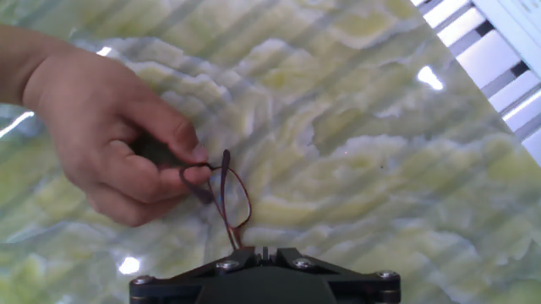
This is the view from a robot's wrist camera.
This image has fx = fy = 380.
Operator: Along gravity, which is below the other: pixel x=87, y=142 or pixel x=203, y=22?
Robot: Pixel x=203, y=22.
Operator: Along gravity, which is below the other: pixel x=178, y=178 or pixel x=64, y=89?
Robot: Pixel x=178, y=178.
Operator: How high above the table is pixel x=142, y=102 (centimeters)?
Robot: 6.4 cm.
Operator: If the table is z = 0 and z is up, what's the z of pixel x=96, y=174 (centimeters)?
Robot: 7.7 cm.
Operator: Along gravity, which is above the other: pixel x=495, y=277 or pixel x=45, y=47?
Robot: Pixel x=45, y=47.
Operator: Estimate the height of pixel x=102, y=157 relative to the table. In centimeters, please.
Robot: 7.9 cm.
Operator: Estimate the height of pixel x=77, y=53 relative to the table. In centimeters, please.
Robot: 7.1 cm.
